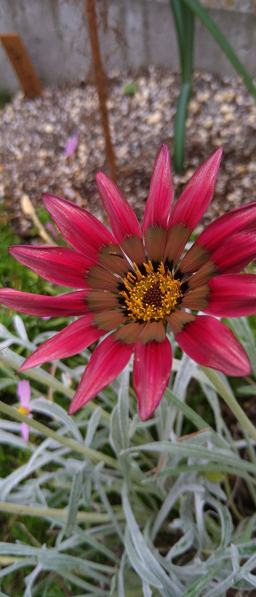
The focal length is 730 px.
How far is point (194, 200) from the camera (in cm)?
20.0
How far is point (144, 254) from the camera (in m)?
0.218
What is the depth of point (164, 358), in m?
0.183
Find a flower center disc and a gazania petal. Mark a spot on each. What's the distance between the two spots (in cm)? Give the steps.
Flower center disc: at (151, 293), depth ≈ 21.7 cm
Gazania petal: at (159, 192), depth ≈ 20.4 cm
Difference in the image plane ≈ 2.8 cm
Depth difference = 21.7 − 20.4 = 1.3 cm
Straight-line distance = √(difference in the image plane² + depth difference²) = √(2.8² + 1.3²) = 3.1 cm
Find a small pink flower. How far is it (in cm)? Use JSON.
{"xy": [24, 405], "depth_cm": 26.9}
